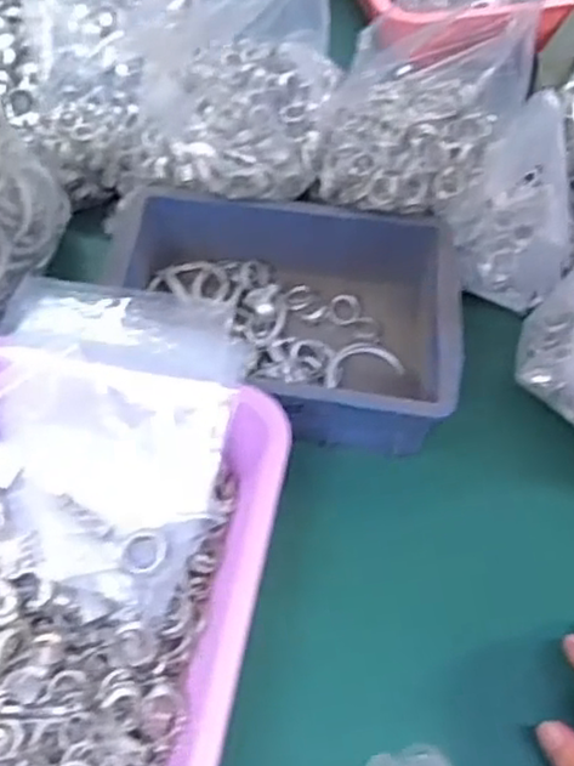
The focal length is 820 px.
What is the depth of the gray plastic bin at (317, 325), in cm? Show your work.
Edge pixels: (107, 283), (464, 329)
Physical span ≈ 26.9 cm
Span in pixels = √((464 - 107)² + (329 - 283)²) = 360 px
Depth = focal length × physical span / span in pixels = 820 × 26.9 / 360 = 61.3 cm
